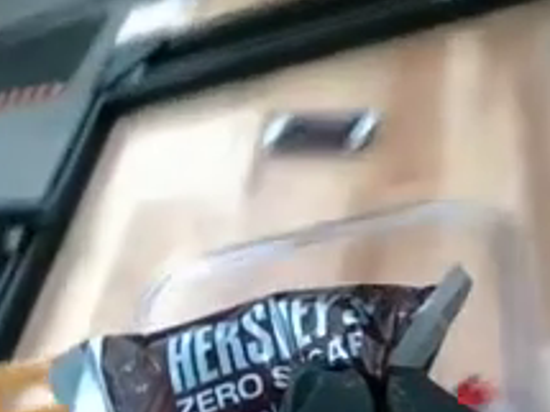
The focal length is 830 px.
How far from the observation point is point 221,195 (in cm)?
54.2

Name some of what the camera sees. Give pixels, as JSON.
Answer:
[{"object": "dark brown bar", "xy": [241, 385]}]

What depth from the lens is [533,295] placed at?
383mm

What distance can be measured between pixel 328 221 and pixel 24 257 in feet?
0.70

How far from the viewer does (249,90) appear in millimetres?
622

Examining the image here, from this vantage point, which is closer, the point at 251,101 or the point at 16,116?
the point at 251,101

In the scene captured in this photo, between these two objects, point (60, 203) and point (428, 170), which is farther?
point (60, 203)

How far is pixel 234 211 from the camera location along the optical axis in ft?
1.73

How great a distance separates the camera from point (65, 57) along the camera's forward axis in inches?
123.29

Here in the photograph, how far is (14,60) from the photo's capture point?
3309 mm

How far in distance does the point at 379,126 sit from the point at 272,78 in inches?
4.86

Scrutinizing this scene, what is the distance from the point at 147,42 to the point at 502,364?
45.7cm

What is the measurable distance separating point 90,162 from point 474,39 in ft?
0.96

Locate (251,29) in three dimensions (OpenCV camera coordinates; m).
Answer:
(-0.017, -0.137, 0.661)

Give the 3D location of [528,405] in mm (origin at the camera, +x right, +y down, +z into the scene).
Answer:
(107, 84, 343)

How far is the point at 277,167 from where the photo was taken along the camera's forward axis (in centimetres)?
54.1

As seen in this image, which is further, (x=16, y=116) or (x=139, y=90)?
(x=16, y=116)

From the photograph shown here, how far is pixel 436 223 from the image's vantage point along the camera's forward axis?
1.455 ft
